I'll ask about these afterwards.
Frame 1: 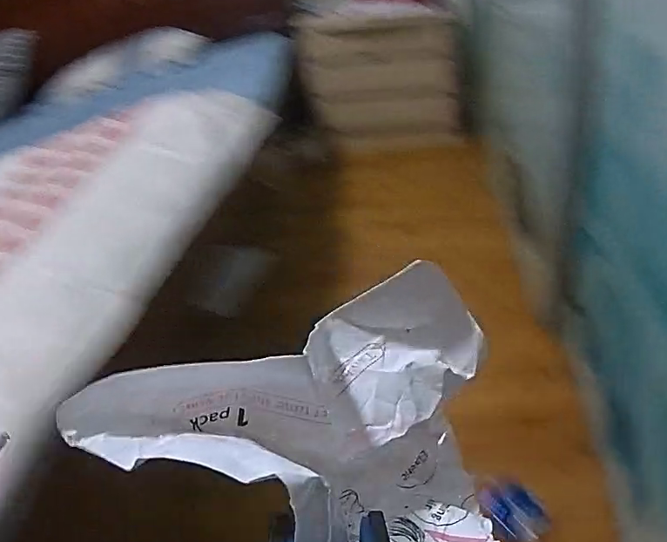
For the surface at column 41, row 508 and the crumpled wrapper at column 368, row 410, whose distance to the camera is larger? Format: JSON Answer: {"result": "surface at column 41, row 508"}
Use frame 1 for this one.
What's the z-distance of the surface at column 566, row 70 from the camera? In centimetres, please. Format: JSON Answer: {"result_cm": 79.8}
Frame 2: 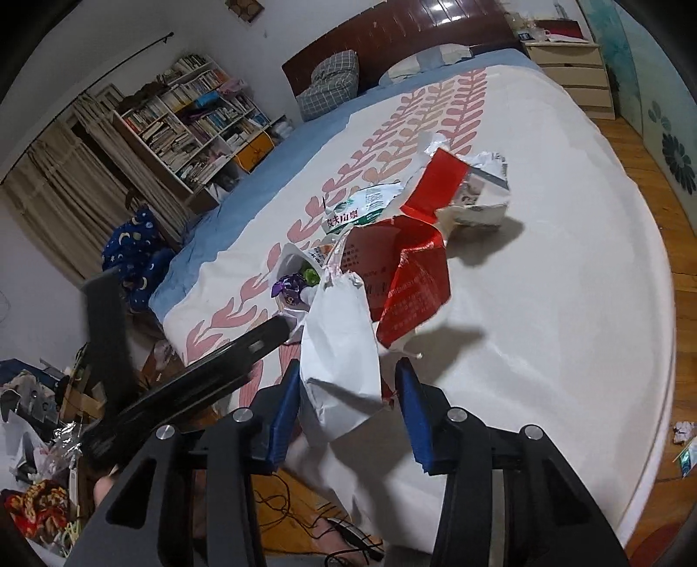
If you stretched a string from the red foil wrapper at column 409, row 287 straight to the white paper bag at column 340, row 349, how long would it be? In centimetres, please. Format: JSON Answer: {"result_cm": 4.3}
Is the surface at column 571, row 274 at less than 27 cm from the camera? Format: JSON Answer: {"result": true}
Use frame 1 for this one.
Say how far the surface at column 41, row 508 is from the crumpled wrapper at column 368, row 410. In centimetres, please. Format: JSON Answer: {"result_cm": 41.0}
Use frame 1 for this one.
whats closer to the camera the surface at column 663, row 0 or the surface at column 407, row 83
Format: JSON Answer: {"result": "surface at column 663, row 0"}
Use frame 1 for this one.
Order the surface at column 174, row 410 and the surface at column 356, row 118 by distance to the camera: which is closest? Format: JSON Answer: {"result": "surface at column 174, row 410"}
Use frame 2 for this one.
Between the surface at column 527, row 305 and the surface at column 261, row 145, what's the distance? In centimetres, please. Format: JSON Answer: {"result_cm": 245.4}
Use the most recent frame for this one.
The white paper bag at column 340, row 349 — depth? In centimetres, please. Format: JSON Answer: {"result_cm": 9.8}
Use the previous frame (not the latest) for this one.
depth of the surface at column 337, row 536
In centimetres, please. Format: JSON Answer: {"result_cm": 10.5}
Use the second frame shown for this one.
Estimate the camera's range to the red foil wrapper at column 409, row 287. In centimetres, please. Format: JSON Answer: {"result_cm": 11.7}
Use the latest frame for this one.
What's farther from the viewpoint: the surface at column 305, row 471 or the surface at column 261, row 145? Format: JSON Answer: {"result": "surface at column 261, row 145"}
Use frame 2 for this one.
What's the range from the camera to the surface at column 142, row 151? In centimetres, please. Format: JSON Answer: {"result_cm": 145.2}
